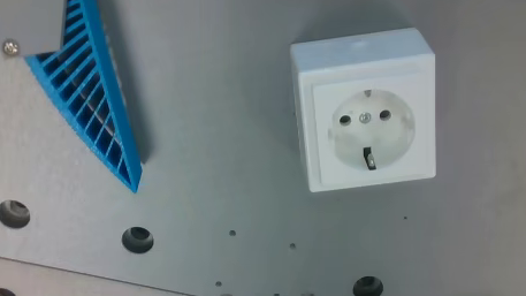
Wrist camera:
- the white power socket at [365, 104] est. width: 62 mm
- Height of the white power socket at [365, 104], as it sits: 51 mm
